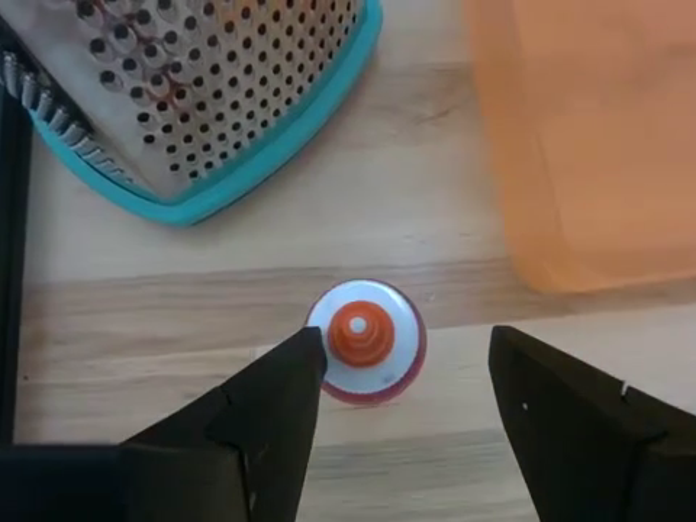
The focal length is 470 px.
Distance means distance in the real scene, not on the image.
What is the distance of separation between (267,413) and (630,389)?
0.183 feet

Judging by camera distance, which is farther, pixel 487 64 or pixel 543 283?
pixel 487 64

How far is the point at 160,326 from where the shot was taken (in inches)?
8.18

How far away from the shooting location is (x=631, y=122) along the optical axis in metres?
0.220

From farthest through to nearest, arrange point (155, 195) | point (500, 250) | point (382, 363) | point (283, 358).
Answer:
1. point (500, 250)
2. point (155, 195)
3. point (382, 363)
4. point (283, 358)

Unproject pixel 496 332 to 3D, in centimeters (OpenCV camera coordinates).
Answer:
(3.3, 1.6, 10.3)

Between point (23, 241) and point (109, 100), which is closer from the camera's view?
point (109, 100)

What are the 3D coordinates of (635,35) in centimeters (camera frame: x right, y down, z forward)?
(14.5, -11.4, 23.0)

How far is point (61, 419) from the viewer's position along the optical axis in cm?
20.1

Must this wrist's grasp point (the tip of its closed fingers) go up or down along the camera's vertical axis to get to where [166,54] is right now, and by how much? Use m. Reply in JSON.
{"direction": "up", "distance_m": 0.082}

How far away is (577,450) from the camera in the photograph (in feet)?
0.226

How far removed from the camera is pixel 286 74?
184 millimetres

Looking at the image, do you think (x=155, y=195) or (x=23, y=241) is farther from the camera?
(x=23, y=241)

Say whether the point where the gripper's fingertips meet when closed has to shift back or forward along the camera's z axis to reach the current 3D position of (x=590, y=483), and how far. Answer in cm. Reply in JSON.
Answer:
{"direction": "back", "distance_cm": 4.3}

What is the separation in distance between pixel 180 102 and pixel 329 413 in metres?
0.133

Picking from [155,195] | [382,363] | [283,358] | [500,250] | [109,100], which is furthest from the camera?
[500,250]

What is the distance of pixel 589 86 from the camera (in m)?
0.225

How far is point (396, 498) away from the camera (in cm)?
19.0

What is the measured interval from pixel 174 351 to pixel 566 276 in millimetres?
176

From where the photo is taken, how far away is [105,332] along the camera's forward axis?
0.682ft

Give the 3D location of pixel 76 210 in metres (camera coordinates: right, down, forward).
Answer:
(-0.125, -0.023, 0.220)

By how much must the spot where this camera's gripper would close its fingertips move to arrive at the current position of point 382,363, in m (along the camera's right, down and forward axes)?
(-0.007, 0.005, 0.005)

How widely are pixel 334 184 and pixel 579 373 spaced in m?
0.158

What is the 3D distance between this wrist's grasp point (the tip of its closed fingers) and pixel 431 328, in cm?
9.8

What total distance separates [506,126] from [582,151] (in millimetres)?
38

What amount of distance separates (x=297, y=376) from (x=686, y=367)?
0.643 feet

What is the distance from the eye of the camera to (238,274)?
212 mm
